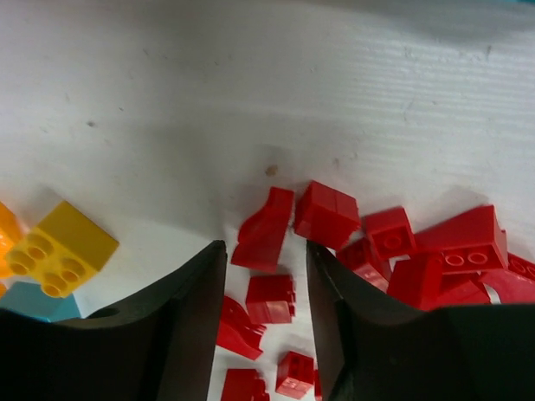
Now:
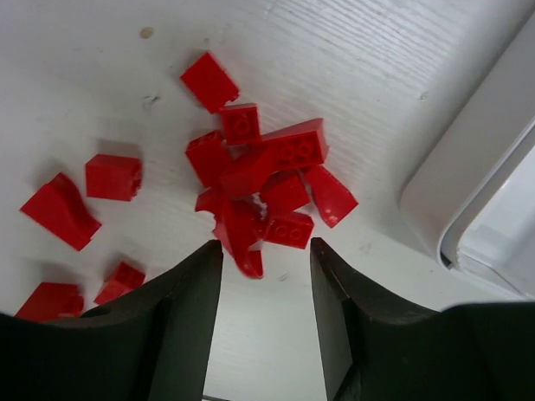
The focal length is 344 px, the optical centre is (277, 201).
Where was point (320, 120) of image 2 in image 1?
[490, 210]
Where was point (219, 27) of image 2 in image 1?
[347, 144]
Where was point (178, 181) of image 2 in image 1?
hidden
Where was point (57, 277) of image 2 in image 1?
[238, 365]
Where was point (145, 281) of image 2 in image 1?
[314, 363]
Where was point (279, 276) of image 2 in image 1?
hidden
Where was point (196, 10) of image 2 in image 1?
[318, 136]
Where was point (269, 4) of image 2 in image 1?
[404, 104]
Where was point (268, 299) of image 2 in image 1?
hidden
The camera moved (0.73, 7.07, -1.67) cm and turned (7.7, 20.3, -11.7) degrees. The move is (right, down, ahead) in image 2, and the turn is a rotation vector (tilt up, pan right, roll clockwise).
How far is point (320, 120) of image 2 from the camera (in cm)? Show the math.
In image 1: (490, 210)
Lens distortion: small
With the camera's turn undone = (490, 210) rotated by (-7.7, -20.3, 11.7) degrees = (340, 279)
Parallax in y = 279 − 120 = 159 px
Pixels from centre = 279 − 201 = 78 px
Depth = (focal length × move down − pixels from centre × move ahead) ÷ parallax = (344 × 7.07 − 78 × (-1.67)) ÷ 159 = (2432.08 − (-130.26)) ÷ 159 = 2562.34 ÷ 159 = 16.1 cm
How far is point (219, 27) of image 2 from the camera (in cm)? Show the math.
In image 1: (347, 144)
Lens distortion: small
With the camera's turn undone = (347, 144) rotated by (-7.7, -20.3, 11.7) degrees = (230, 194)
Parallax in y = 194 − 27 = 167 px
Pixels from centre = 194 − 201 = -7 px
Depth = (focal length × move down − pixels from centre × move ahead) ÷ parallax = (344 × 7.07 − (-7) × (-1.67)) ÷ 167 = (2432.08 − 11.69) ÷ 167 = 2420.39 ÷ 167 = 14.5 cm
